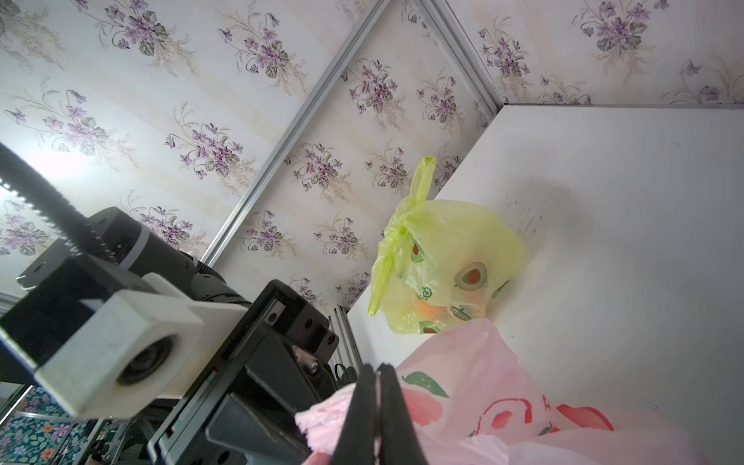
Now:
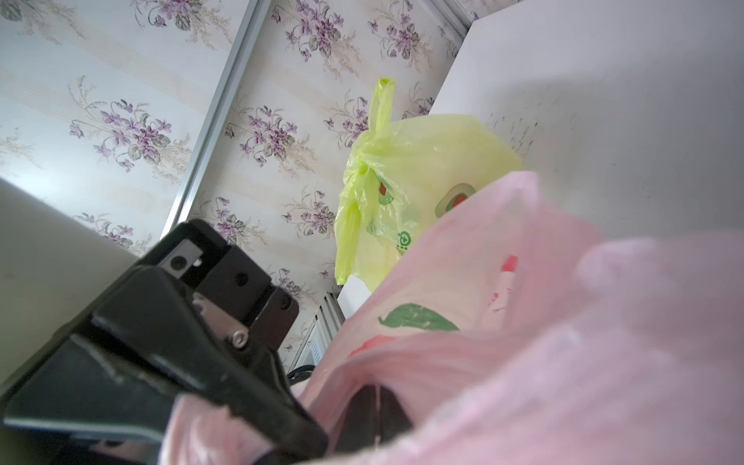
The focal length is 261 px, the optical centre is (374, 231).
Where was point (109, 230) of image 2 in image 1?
[174, 223]
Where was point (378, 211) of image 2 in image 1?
[409, 265]
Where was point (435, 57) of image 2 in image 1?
[466, 125]
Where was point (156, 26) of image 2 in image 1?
[250, 72]
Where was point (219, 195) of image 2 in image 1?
[267, 209]
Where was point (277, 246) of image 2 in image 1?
[304, 258]
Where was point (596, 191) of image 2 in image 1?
[575, 288]
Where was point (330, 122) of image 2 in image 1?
[370, 164]
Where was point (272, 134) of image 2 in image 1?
[321, 166]
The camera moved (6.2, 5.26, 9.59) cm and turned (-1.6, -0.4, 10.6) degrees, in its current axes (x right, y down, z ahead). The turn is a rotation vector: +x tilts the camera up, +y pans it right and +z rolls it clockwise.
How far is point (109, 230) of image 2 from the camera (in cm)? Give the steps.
Match in image 1: (174, 223)
Lens distortion: small
With the camera's turn undone = (174, 223) rotated by (1.6, 0.4, -10.6) degrees = (178, 252)
Disparity in x = 178 - 109 = 69 px
Pixels from centre = 178 - 374 = -196 px
Depth = (focal length * move right - pixels from centre * move ahead) / disparity = (261 * 6.2 - (-196) * 9.59) / 69 = (1618.2 - (-1879.64)) / 69 = 3497.84 / 69 = 50.7 cm
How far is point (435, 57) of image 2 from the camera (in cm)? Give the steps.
Match in image 1: (466, 125)
Lens distortion: small, but non-square pixels can throw off triangulation
Depth ≈ 65.5 cm
